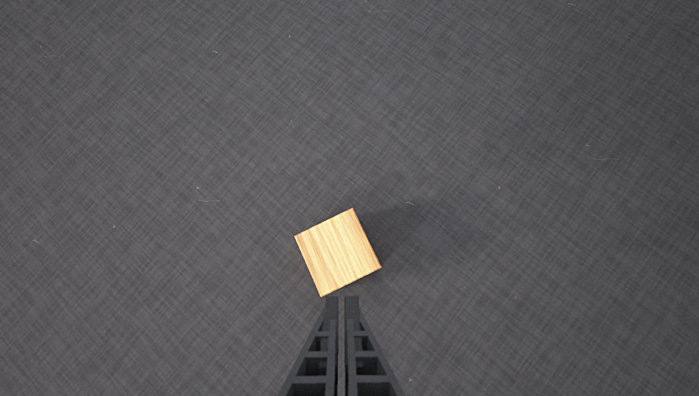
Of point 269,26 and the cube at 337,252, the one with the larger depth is point 269,26.
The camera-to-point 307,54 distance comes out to 0.27m.
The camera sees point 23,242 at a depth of 0.25m.
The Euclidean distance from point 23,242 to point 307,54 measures 0.28m.
